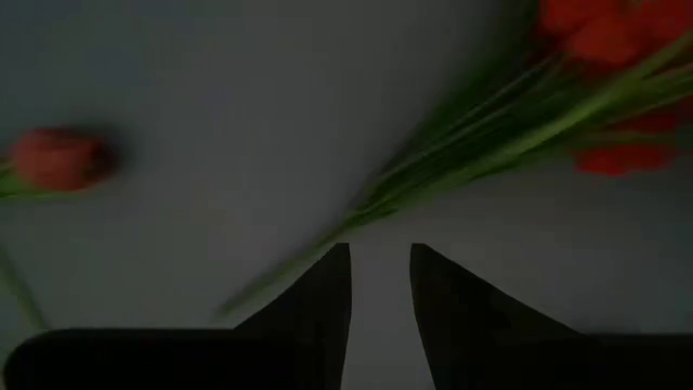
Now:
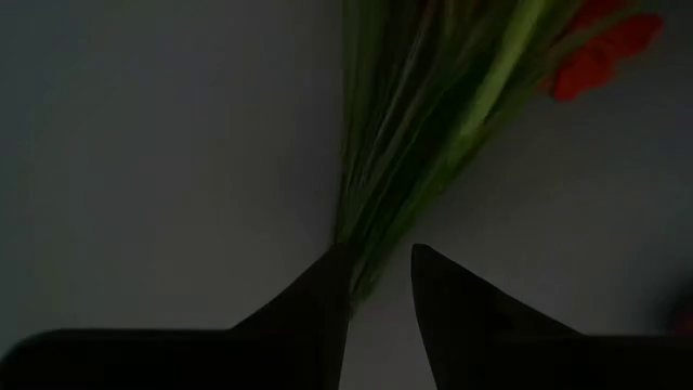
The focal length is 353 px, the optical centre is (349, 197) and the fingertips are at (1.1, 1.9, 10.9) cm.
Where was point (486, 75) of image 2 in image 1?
[545, 124]
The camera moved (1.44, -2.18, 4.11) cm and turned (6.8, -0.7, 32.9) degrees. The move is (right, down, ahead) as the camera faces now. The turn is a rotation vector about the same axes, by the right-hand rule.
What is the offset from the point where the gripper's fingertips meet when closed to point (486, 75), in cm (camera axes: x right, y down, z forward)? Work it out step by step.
In image 1: (545, 124)
Lens distortion: too large to triangulate
Depth by eye ≈ 9.9 cm
Right of the camera = (x - centre x) * depth / focal length = (486 - 349) * 9.9 / 353 = 3.8 cm
Down from the camera = (y - centre y) * depth / focal length = (75 - 197) * 9.9 / 353 = -3.4 cm
Offset = (right, down, depth) - fingertips = (3.8, -3.4, 9.9) - (1.1, 1.9, 10.9) = (2.7, -5.3, -1.0) cm
Would the fingertips close on that exact spot? no
